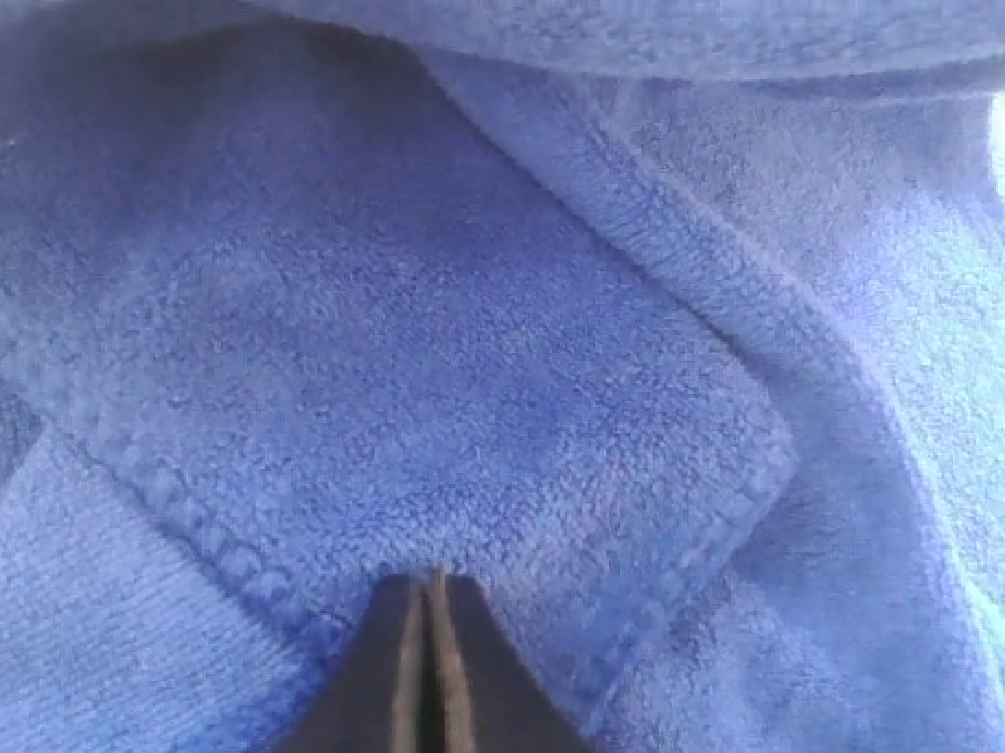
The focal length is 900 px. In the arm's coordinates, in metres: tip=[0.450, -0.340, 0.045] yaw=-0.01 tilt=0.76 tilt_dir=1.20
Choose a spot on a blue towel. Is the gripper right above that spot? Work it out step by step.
Blue towel: at (597, 308)
Spot straight below the gripper: (400, 647)
Error right in the picture ≈ 0.034 m
Error up in the picture ≈ 0.057 m
Picture right, in the arm's axes = (cos(yaw), sin(yaw)) = (cos(-0.01), sin(-0.01)) = (1.000, -0.010)
Picture up, in the arm's axes = (-sin(yaw), cos(yaw)) = (0.010, 1.000)
Move = error right * picture right + error up * picture up = 0.034 * (1.000, -0.010) + 0.057 * (0.010, 1.000) = (0.035, 0.057) m
New position = tip + move = (0.450, -0.340) + (0.035, 0.057) = (0.485, -0.283) m
Distance to move = sqrt(0.035^2 + 0.057^2) = 0.067 m
Lined up (within 0.02 m)? 0.067 >= 0.02, so no
